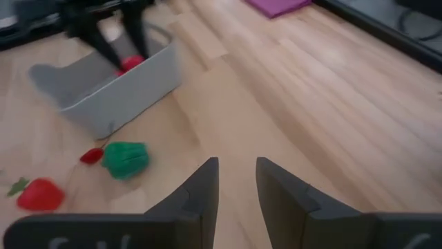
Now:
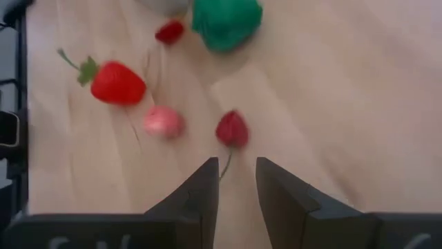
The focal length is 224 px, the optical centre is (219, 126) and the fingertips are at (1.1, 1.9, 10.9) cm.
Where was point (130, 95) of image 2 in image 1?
[50, 203]
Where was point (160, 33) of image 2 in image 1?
[83, 158]
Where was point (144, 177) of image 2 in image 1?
out of view
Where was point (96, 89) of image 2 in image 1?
[22, 198]
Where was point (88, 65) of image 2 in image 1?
[19, 182]
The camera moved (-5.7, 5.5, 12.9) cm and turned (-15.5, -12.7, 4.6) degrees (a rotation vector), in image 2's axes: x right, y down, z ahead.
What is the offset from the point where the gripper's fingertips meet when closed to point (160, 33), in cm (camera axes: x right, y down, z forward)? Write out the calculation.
In image 1: (83, 158)
Lens distortion: small
Corrected for the turn = (83, 158) rotated by (15.5, 12.7, -4.6) degrees = (145, 105)
Shift in y = 105 - 33 = 72 px
Pixels from centre = 105 - 126 = -21 px
Depth = (focal length * move down - pixels from centre * move ahead) / shift = (224 * 5.5 - (-21) * 12.9) / 72 = (1232 - (-270.9)) / 72 = 1502.9 / 72 = 20.9 cm
Right of the camera = (x - centre x) * depth / focal length = (160 - 219) * 20.9 / 224 = -5.5 cm
Down from the camera = (y - centre y) * depth / focal length = (33 - 126) * 20.9 / 224 = -8.7 cm
From the fingertips = (right, down, depth) - fingertips = (-5.5, -8.7, 20.9) - (1.1, 1.9, 10.9) = (-6.6, -10.6, 10.0) cm
Would the fingertips close on that exact spot? no
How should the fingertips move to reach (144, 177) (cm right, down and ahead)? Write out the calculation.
In image 1: out of view, so can't triangulate
Estimated depth: about 17.9 cm
Right of the camera = (x - centre x) * depth / focal length = (144 - 219) * 17.9 / 224 = -6.0 cm
Down from the camera = (y - centre y) * depth / focal length = (177 - 126) * 17.9 / 224 = 4.1 cm
From the fingertips = (right, down, depth) - fingertips = (-6.0, 4.1, 17.9) - (1.1, 1.9, 10.9) = (-7.1, 2.2, 7.0) cm
Would the fingertips close on that exact spot? no
